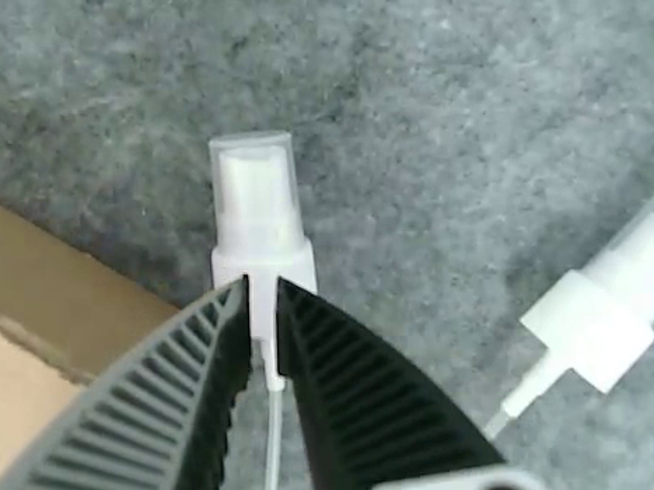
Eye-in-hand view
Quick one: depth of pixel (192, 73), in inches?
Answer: 5.5 inches
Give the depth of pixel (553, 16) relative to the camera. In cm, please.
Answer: 13.3 centimeters
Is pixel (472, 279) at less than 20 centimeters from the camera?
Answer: Yep
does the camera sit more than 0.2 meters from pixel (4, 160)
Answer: Nope
